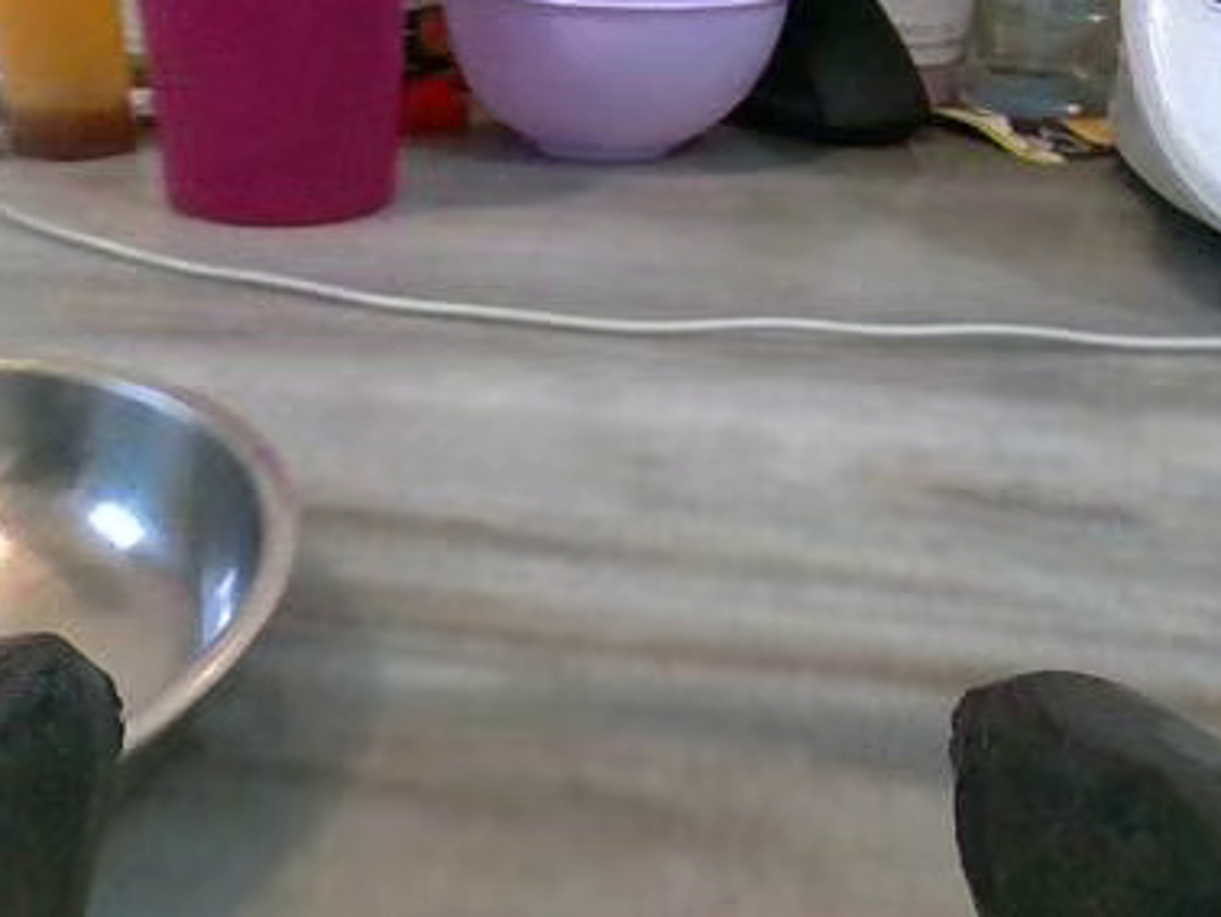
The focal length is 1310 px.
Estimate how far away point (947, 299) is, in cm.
38.3
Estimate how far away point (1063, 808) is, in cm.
8.5
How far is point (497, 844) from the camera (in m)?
0.187
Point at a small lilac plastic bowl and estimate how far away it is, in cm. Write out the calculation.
Position in the image: (610, 59)
Opposite edges: (458, 58), (769, 58)
Apparent span = 769 - 458 = 311 px
Real span: about 11.9 cm
Depth = focal length * real span / apparent span = 1310 * 11.9 / 311 = 50.1 cm
